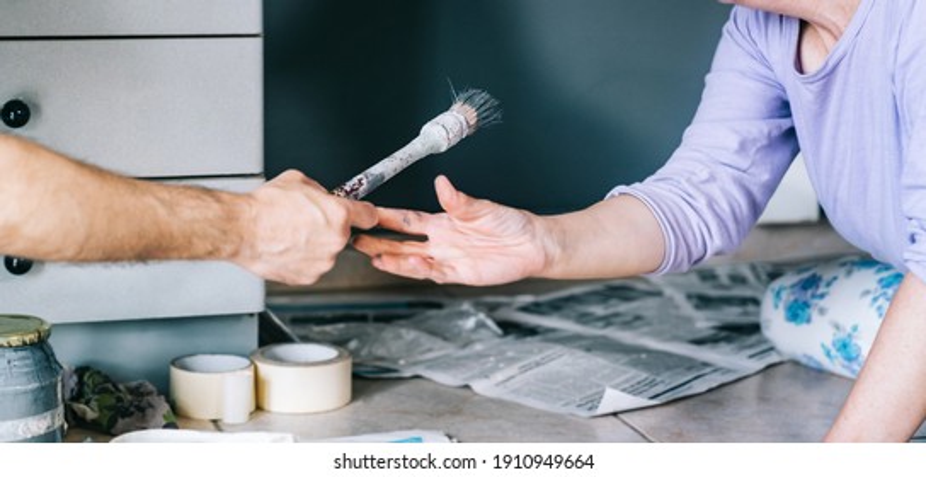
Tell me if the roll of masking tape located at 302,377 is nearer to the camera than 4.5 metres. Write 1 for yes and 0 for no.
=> 1
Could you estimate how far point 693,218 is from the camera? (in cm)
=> Roughly 202.3 centimetres.
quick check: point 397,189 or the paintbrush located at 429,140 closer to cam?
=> The paintbrush located at 429,140.
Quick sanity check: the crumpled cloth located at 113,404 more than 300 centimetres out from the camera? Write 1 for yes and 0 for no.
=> 0
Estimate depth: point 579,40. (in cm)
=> Roughly 242.1 centimetres.
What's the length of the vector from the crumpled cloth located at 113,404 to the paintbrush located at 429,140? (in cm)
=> Roughly 41.1 centimetres.
